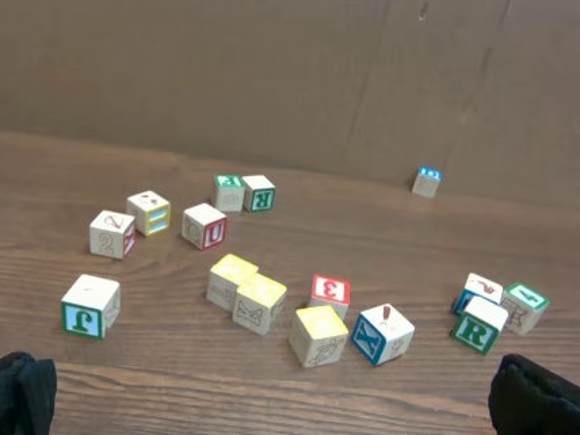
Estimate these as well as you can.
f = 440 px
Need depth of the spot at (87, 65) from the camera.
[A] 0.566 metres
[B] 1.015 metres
[A]
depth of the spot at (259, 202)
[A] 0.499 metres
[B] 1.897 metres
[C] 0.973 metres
[A]
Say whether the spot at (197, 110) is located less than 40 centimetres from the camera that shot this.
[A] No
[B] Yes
[A]
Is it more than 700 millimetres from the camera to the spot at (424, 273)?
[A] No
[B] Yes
[A]
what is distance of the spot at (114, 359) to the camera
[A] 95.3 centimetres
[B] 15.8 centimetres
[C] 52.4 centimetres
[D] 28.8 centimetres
[D]
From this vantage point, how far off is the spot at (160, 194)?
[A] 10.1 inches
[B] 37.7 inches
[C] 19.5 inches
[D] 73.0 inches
[C]
